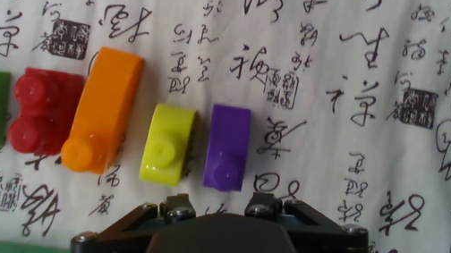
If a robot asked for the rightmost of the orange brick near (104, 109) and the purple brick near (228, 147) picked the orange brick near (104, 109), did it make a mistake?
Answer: Yes
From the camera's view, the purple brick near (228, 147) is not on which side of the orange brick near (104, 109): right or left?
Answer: Left
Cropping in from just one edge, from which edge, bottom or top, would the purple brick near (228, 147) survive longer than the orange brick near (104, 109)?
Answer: Top
